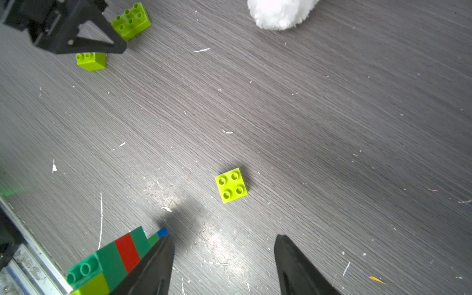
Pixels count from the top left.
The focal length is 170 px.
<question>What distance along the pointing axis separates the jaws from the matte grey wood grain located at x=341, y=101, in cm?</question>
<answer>I'd say 14.1 cm.</answer>
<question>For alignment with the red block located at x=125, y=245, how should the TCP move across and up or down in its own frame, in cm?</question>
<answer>The alignment correction needed for the red block located at x=125, y=245 in the end effector's frame is 10.0 cm left and 6.1 cm down.</answer>
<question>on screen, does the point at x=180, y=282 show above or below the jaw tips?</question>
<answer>In the image, the point at x=180, y=282 is below the jaw tips.</answer>
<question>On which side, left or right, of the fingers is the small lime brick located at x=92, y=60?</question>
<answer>It's left for the small lime brick located at x=92, y=60.</answer>
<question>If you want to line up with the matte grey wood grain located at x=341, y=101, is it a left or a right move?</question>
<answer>Right!</answer>
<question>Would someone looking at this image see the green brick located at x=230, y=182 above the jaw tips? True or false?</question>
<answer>True.</answer>
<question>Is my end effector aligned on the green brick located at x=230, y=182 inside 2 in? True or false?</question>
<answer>True</answer>
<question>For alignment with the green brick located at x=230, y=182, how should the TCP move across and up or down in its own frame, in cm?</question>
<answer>In the tool frame, pointing the fingers straight at the green brick located at x=230, y=182 calls for a shift of 0.1 cm right and 3.4 cm down.</answer>
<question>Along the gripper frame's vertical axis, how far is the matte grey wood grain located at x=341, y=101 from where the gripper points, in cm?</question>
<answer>The TCP, moving up or down in the gripper's frame to center on the matte grey wood grain located at x=341, y=101, needs to go 4.6 cm up.</answer>
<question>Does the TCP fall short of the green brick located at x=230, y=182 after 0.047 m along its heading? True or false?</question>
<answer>True</answer>
